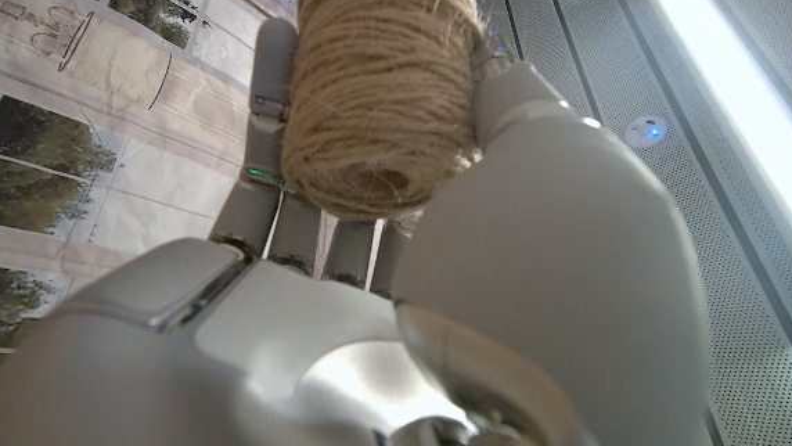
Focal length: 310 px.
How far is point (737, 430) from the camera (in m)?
0.762
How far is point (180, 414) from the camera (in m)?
0.046
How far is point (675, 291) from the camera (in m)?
0.043
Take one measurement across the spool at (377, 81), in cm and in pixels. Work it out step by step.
True span ≈ 5.8 cm
Opposite edges: (292, 77), (474, 86)
Span in pixels = √((474 − 292)² + (86 − 77)²) = 182 px
